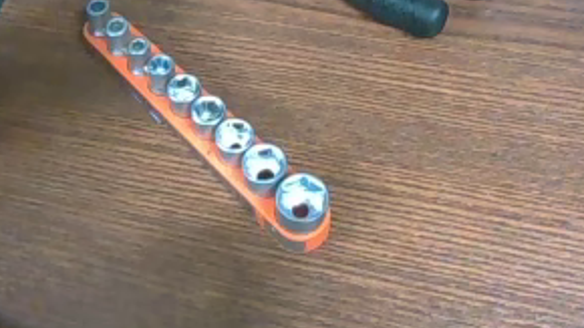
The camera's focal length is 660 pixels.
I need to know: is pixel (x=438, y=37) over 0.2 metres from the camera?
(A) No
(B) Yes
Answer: B
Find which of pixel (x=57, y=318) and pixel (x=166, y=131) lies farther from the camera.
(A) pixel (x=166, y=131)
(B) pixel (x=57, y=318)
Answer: A
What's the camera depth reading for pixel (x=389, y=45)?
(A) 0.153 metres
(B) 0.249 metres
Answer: B
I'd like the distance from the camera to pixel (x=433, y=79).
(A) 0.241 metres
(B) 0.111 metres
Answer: A
